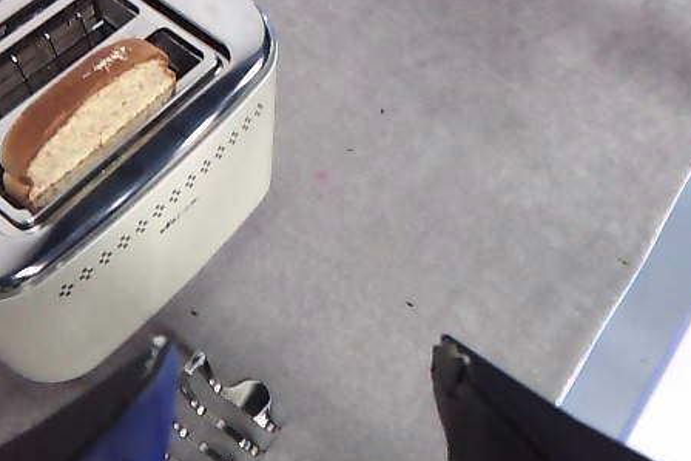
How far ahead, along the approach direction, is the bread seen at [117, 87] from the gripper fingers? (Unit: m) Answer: 0.249 m.
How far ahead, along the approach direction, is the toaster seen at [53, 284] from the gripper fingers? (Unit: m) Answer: 0.228 m.
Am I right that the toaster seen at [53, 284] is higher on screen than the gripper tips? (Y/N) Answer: Y.
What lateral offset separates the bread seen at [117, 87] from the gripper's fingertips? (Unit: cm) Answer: 9.6 cm to the left.
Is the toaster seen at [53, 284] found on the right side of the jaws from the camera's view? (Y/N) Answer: N.
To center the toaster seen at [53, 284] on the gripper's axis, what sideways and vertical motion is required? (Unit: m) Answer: 0.134 m to the left, then 0.090 m down.
